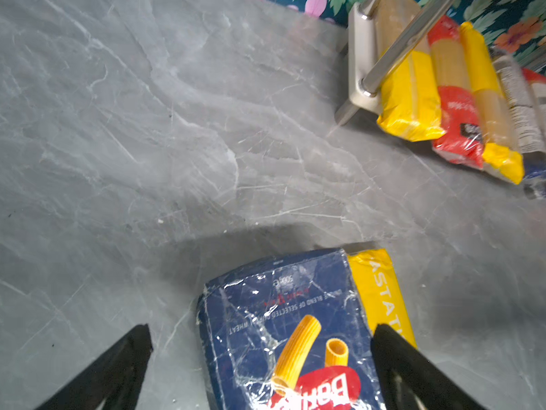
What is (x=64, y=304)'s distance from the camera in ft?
0.64

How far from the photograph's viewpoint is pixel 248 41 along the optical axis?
37.3 cm

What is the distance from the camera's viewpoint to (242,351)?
173mm

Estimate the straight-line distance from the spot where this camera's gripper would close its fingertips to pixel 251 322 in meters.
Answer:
0.10

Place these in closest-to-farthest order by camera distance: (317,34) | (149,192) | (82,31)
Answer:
(149,192) → (82,31) → (317,34)

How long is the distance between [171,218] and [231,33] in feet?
0.98

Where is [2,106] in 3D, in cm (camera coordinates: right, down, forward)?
(-28.0, -9.5, 22.7)

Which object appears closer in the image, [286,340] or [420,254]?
[286,340]

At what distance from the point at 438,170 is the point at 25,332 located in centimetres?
58.6

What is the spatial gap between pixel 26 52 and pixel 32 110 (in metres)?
0.08

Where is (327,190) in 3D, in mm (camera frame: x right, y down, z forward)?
(77, -20, 331)

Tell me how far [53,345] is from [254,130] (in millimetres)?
294

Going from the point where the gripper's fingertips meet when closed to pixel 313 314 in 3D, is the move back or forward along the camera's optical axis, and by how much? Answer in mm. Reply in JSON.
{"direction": "forward", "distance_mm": 105}

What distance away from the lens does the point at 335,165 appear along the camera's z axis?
0.35 meters

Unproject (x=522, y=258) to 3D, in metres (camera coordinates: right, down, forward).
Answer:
(0.451, 0.090, 0.429)

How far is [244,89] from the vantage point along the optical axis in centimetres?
33.8

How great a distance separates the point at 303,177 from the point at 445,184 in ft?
0.94

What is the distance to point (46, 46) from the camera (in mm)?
262

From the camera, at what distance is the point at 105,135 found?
252 millimetres

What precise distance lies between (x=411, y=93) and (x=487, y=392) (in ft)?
1.25

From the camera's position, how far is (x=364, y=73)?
1.092ft

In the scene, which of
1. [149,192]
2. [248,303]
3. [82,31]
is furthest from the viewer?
[82,31]

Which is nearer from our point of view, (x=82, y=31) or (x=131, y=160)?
(x=131, y=160)

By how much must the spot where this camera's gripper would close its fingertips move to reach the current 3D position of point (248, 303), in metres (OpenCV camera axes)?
(-0.017, 0.024, 0.090)

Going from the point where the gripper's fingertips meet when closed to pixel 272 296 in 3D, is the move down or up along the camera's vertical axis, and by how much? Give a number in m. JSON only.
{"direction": "down", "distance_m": 0.022}

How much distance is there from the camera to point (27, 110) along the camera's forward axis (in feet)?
0.77

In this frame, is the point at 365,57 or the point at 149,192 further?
the point at 365,57
